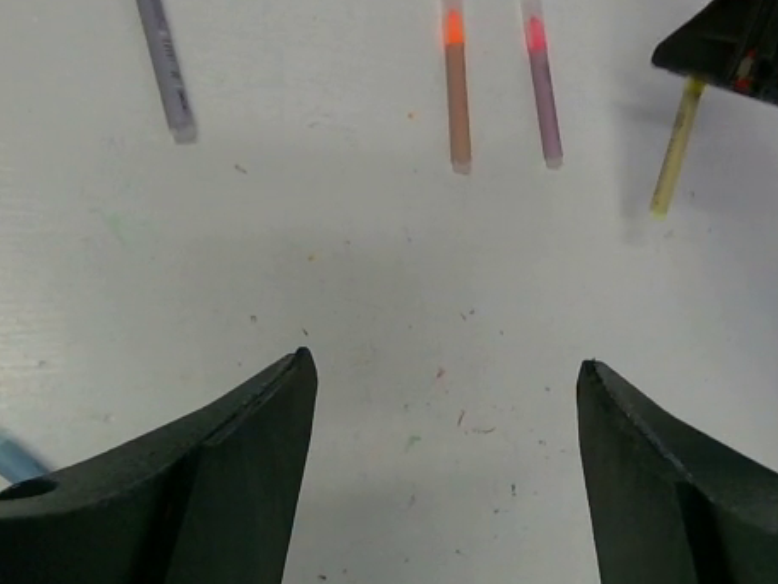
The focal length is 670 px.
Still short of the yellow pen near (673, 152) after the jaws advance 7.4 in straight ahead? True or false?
True.
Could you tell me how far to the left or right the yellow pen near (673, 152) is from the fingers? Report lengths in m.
0.140 m to the right.
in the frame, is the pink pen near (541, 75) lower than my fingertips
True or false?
False.
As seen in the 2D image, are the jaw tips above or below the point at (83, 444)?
Above.
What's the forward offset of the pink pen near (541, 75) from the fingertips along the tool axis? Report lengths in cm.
31.4 cm.
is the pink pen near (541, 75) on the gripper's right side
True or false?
True.
